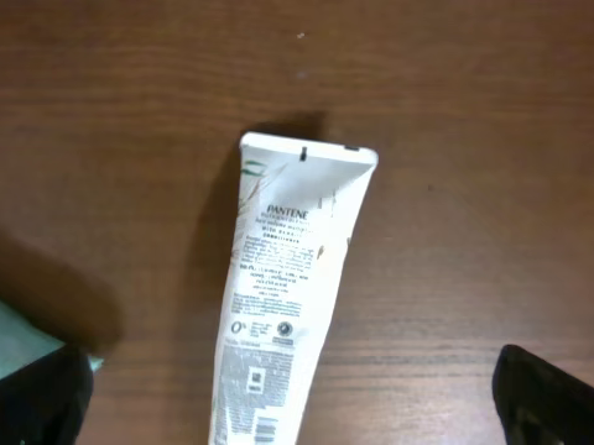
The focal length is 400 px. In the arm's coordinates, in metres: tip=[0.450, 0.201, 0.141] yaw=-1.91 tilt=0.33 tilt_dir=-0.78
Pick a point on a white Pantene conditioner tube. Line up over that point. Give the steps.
White Pantene conditioner tube: at (305, 177)
Spot straight below the gripper: (256, 265)
Error right in the picture: about 0.023 m
Error up in the picture: about 0.043 m
Picture right, in the arm's axes = (cos(yaw), sin(yaw)) = (cos(-1.91), sin(-1.91)) = (-0.333, -0.943)
Picture up, in the arm's axes = (-sin(yaw), cos(yaw)) = (0.943, -0.333)
Move = error right * picture right + error up * picture up = 0.023 * (-0.333, -0.943) + 0.043 * (0.943, -0.333) = (0.033, -0.036) m
New position = tip + move = (0.450, 0.201) + (0.033, -0.036) = (0.483, 0.165) m
Distance to move = sqrt(0.033^2 + (-0.036)^2) = 0.049 m
Lined up before the move (within 0.02 m)? 0.049 >= 0.02, so no
